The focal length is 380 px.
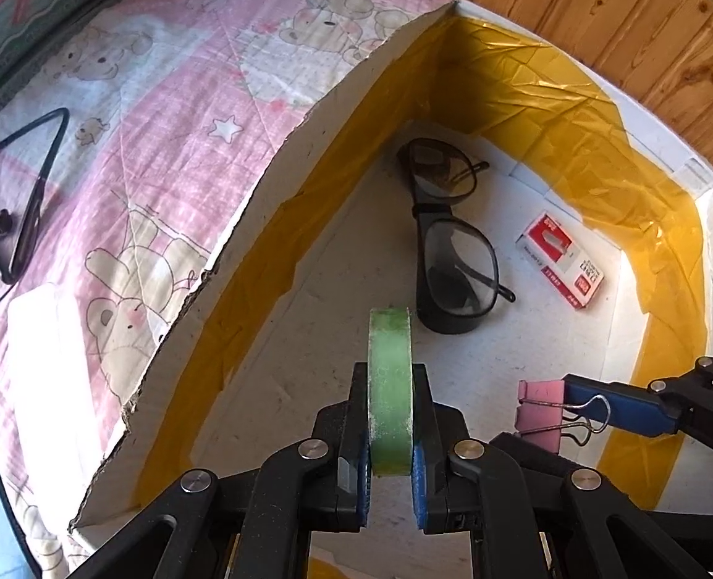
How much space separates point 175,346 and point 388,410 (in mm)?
65

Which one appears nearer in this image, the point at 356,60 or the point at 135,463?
the point at 135,463

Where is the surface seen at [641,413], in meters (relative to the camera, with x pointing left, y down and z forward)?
(-0.108, 0.049, 0.111)

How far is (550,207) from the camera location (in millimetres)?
277

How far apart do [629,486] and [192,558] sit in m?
0.22

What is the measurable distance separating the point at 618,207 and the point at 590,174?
3.7 cm

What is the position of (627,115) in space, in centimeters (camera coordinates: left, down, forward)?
(-17.1, -11.1, 18.0)

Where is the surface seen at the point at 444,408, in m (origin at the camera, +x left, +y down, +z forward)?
(-0.023, 0.032, 0.098)

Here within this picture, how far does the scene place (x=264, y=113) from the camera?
27.2 cm

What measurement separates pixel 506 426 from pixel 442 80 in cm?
23.7

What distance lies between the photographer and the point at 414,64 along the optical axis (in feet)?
0.64

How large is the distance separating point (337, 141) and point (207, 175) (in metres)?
0.13

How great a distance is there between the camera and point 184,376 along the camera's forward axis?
0.403ft

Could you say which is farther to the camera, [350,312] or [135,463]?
[350,312]

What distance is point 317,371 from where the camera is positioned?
8.31 inches

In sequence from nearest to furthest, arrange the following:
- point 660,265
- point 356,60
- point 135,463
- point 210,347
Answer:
1. point 135,463
2. point 210,347
3. point 660,265
4. point 356,60

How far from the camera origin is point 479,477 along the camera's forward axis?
69mm

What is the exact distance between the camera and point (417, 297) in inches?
8.83

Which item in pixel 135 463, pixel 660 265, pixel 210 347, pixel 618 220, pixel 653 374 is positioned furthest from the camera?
pixel 618 220

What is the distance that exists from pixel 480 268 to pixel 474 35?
0.15 meters

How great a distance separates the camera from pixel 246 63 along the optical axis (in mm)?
289

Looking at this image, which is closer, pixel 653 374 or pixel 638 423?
pixel 638 423

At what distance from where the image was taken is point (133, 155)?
0.24 m
